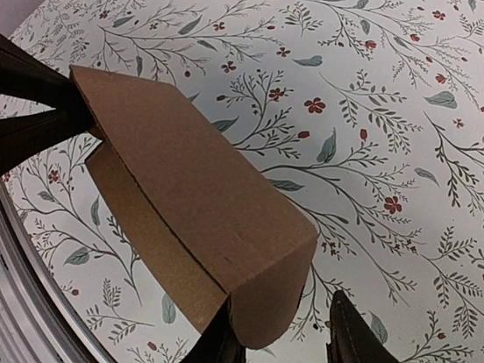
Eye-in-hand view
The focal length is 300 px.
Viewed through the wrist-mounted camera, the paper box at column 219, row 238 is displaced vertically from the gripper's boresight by 3.4 centimetres up.
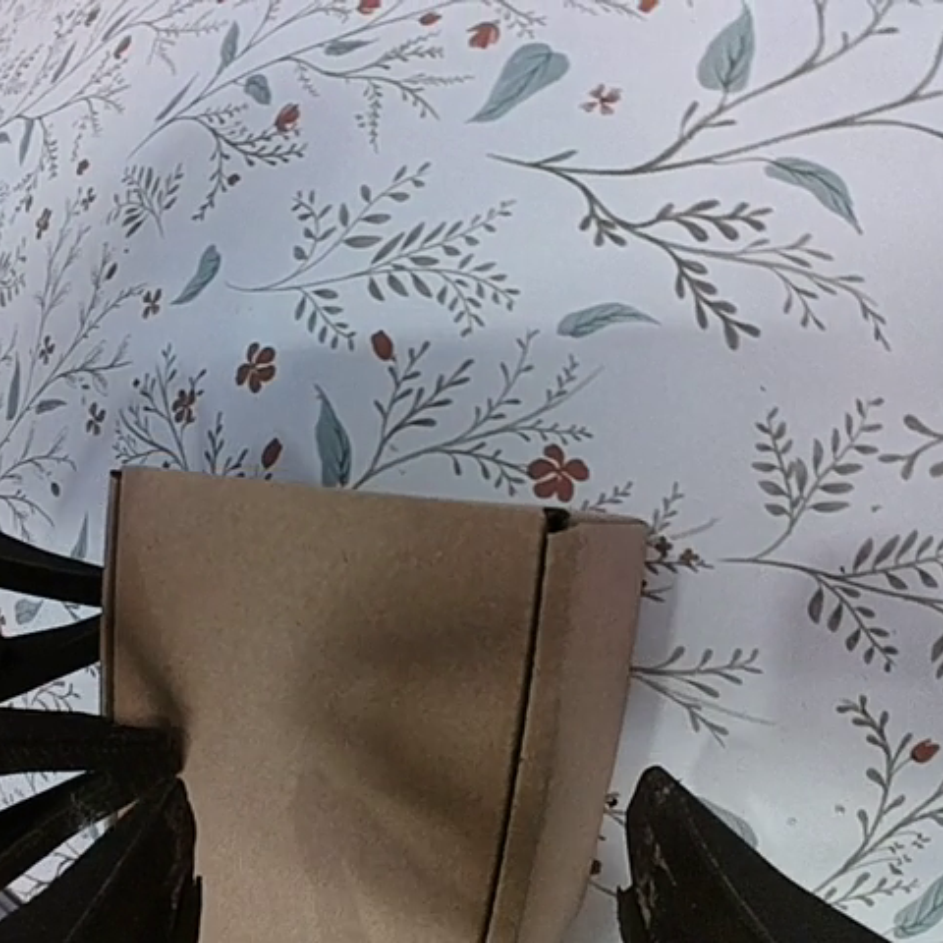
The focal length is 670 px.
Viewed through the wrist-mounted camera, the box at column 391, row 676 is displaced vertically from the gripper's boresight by 1.1 centimetres up.
